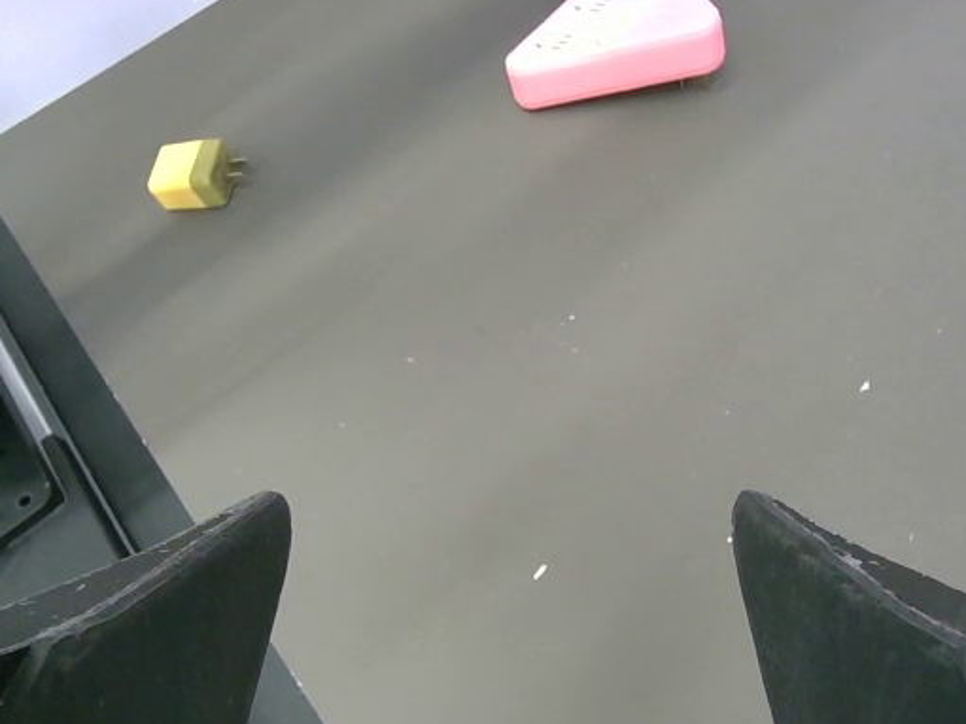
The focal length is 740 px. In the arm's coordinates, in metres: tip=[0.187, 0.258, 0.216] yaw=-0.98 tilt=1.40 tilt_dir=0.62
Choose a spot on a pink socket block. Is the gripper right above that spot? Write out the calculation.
Pink socket block: at (639, 31)
Where the gripper would land: (579, 685)
Error right in the picture ≈ 0.053 m
Error up in the picture ≈ 0.370 m
Picture right, in the arm's axes = (cos(yaw), sin(yaw)) = (cos(-0.98), sin(-0.98)) = (0.557, -0.830)
Picture up, in the arm's axes = (-sin(yaw), cos(yaw)) = (0.830, 0.557)
Move = error right * picture right + error up * picture up = 0.053 * (0.557, -0.830) + 0.370 * (0.830, 0.557) = (0.337, 0.162) m
Target = tip + move = (0.187, 0.258) + (0.337, 0.162) = (0.524, 0.420) m
Distance to move = sqrt(0.337^2 + 0.162^2) = 0.374 m
Lined up (within 0.02 m)? 0.374 >= 0.02, so no
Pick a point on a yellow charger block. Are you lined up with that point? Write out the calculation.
Yellow charger block: at (195, 172)
Where the gripper would land: (579, 685)
Error right in the picture ≈ -0.235 m
Error up in the picture ≈ 0.309 m
Picture right, in the arm's axes = (cos(yaw), sin(yaw)) = (cos(-0.98), sin(-0.98)) = (0.557, -0.830)
Picture up, in the arm's axes = (-sin(yaw), cos(yaw)) = (0.830, 0.557)
Move = error right * picture right + error up * picture up = -0.235 * (0.557, -0.830) + 0.309 * (0.830, 0.557) = (0.126, 0.367) m
Target = tip + move = (0.187, 0.258) + (0.126, 0.367) = (0.313, 0.625) m
Distance to move = sqrt(0.126^2 + 0.367^2) = 0.388 m
Lined up (within 0.02 m)? 0.388 >= 0.02, so no
